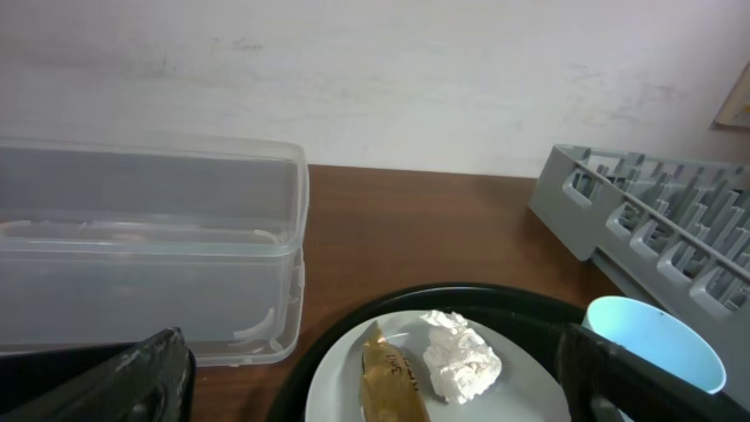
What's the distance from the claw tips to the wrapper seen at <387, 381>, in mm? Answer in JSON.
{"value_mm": 179}

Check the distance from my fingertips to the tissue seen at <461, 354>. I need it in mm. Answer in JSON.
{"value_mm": 196}

